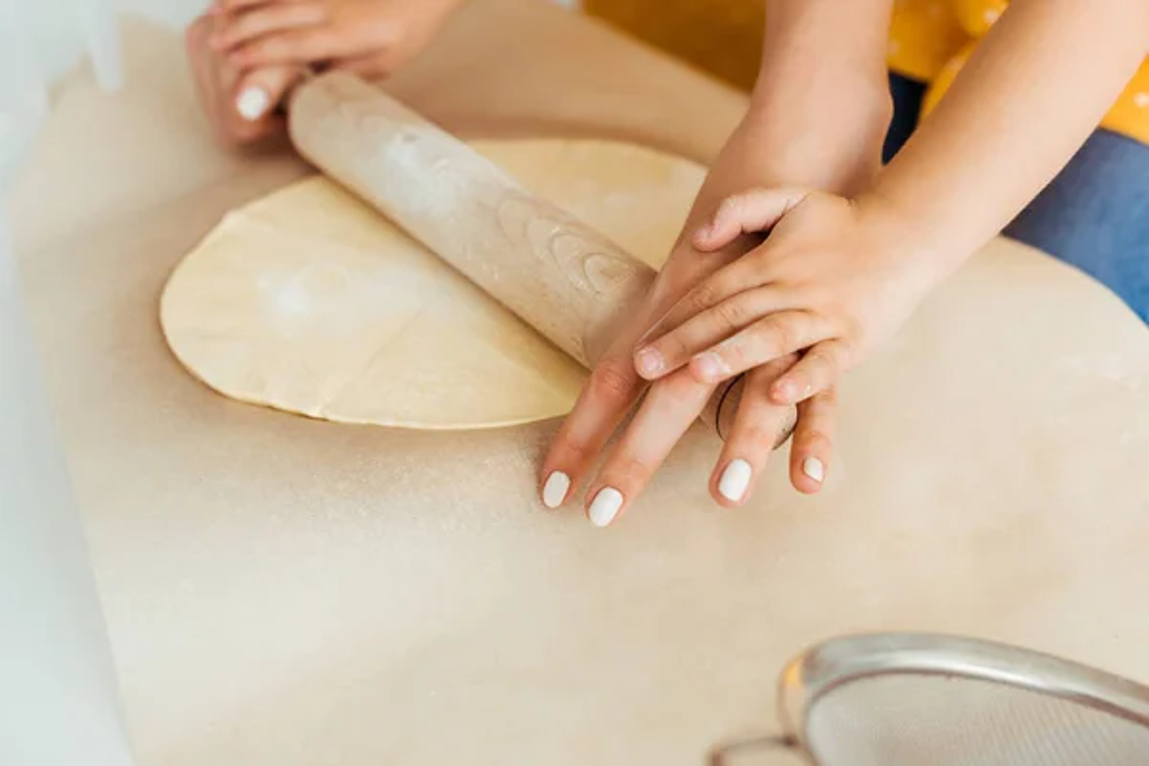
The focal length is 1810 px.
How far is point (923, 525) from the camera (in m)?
0.632
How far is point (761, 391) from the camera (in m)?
0.605
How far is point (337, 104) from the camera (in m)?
0.760
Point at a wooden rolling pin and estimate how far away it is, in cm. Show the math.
Location: (477, 219)
Opposite edges: (297, 92), (784, 437)
Span in pixels = √((784 − 297)² + (437 − 92)²) = 597 px
True span ≈ 23.1 cm
Depth = focal length × true span / span in pixels = 1810 × 23.1 / 597 = 70.0 cm
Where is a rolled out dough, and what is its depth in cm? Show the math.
Location: (399, 301)
Opposite edges: (177, 351), (678, 228)
Span in pixels = √((678 − 177)² + (351 − 228)²) = 516 px
True span ≈ 20.0 cm
Depth = focal length × true span / span in pixels = 1810 × 20.0 / 516 = 70.2 cm
